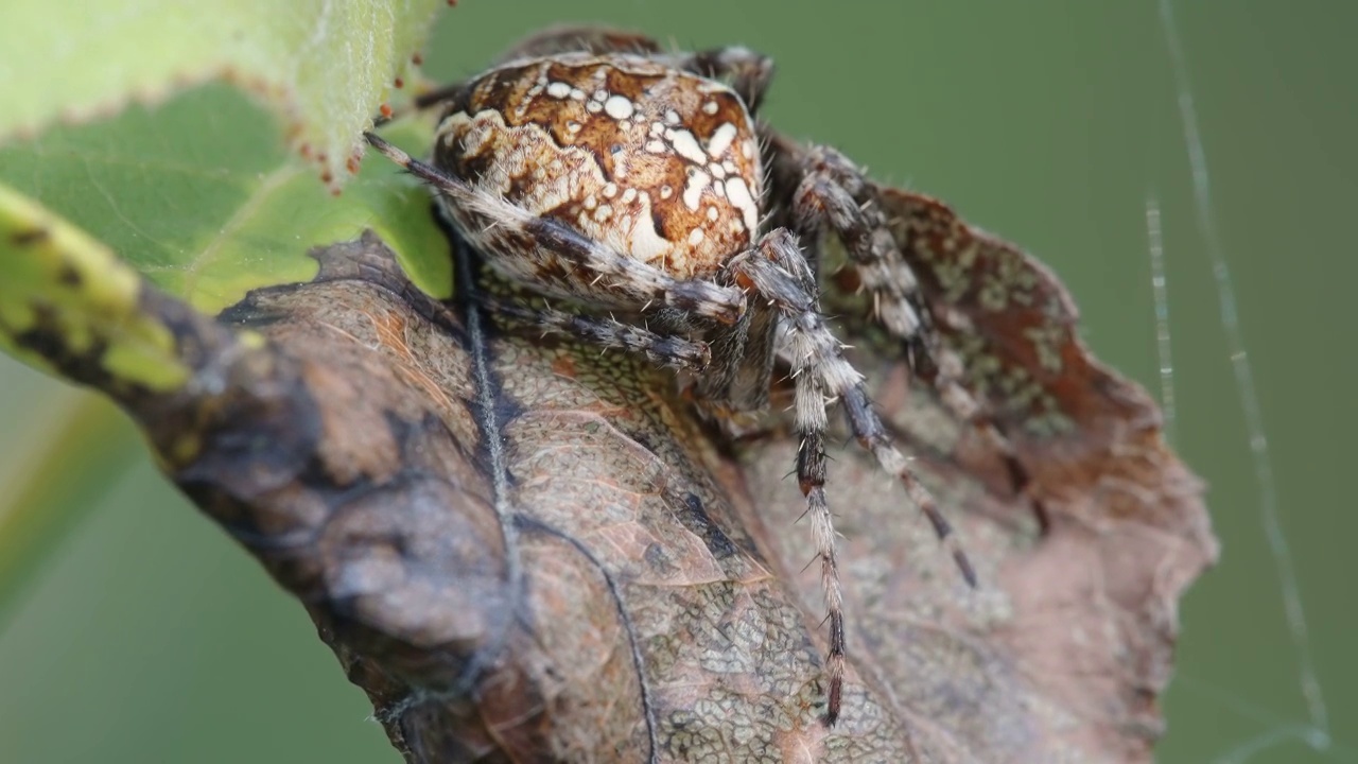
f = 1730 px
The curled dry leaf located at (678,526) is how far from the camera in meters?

0.056 m.

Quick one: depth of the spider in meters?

0.063 m.

